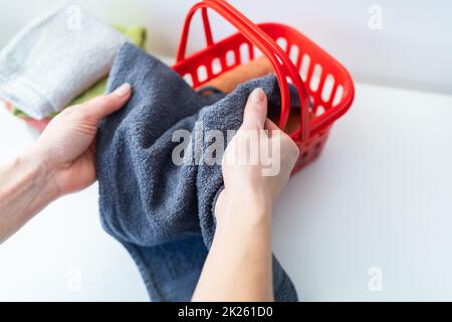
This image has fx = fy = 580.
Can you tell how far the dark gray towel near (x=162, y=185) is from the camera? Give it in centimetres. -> 73.8 centimetres.
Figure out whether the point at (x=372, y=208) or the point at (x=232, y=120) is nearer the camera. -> The point at (x=232, y=120).
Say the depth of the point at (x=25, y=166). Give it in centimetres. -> 76.4 centimetres.
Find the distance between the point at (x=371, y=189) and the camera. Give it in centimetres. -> 87.4 centimetres.
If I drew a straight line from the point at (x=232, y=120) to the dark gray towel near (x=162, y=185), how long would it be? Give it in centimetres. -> 12.8 centimetres.
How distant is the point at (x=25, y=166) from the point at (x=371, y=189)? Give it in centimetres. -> 49.6 centimetres.
